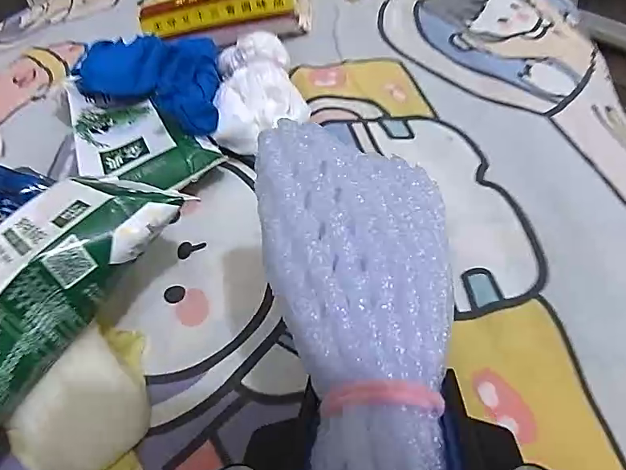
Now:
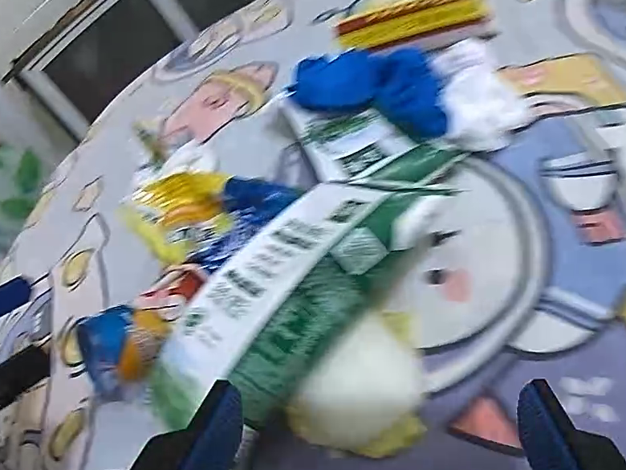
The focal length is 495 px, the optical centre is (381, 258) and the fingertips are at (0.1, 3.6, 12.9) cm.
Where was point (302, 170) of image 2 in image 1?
[73, 162]
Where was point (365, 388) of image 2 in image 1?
[72, 418]
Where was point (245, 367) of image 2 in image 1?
out of view
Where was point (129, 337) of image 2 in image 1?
out of view
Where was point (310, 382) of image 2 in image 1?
[25, 405]
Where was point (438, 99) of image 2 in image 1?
[216, 94]
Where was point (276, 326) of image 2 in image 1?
out of view
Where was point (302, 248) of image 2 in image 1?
[19, 253]
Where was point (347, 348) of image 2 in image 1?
[60, 370]
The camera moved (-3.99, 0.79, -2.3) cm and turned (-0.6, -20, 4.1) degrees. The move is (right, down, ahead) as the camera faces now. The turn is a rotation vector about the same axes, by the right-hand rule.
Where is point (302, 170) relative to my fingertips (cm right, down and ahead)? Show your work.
In image 1: (73, 162)
Lens distortion: too large to triangulate
Depth by eye ≈ 33.9 cm
Right of the camera = (x - centre x) * depth / focal length = (302 - 381) * 33.9 / 495 = -5.4 cm
Down from the camera = (y - centre y) * depth / focal length = (170 - 258) * 33.9 / 495 = -6.0 cm
Offset = (right, down, depth) - fingertips = (-5.4, -6.0, 33.9) - (0.1, 3.6, 12.9) = (-5.5, -9.6, 21.0) cm
Between the fingers? no
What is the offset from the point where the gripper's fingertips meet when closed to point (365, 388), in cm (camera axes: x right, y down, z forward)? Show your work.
In image 1: (72, 418)
Lens distortion: too large to triangulate
Depth by eye ≈ 19.2 cm
Right of the camera ≈ -0.6 cm
Down from the camera ≈ 5.2 cm
Offset = (right, down, depth) - fingertips = (-0.6, 5.2, 19.2) - (0.1, 3.6, 12.9) = (-0.7, 1.6, 6.3) cm
Between the fingers? no
